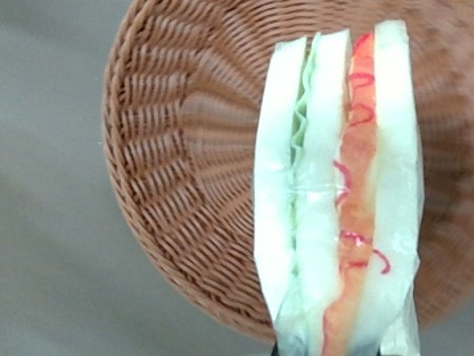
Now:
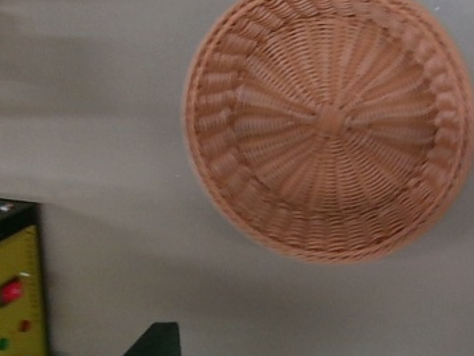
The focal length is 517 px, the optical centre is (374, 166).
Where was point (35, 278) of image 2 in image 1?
out of view
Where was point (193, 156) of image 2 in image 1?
[106, 123]
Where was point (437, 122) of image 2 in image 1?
[464, 189]
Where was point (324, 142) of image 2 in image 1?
hidden
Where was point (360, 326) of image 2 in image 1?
out of view
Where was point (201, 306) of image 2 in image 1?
[82, 318]
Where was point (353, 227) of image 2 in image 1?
hidden
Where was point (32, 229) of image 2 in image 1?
out of view
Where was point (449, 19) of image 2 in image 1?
out of view
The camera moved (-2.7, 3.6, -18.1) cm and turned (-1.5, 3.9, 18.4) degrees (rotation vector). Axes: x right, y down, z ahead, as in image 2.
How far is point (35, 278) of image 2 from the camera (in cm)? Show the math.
Match in image 1: out of view, so can't triangulate
Depth: about 61.1 cm
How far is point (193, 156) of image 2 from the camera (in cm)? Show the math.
Match in image 1: (106, 123)
Lens distortion: small
Corrected for the turn = (106, 123) rotated by (1.5, -3.9, -18.4) degrees = (58, 204)
Disparity in x = 58 - 193 = -135 px
Pixels from centre = 58 - 374 = -316 px
Depth = (focal length * move right - pixels from centre * move ahead) / disparity = (517 * (-2.7) - (-316) * (-18.1)) / (-135) = (-1395.9 - 5719.6) / (-135) = -7115.5 / (-135) = 52.7 cm
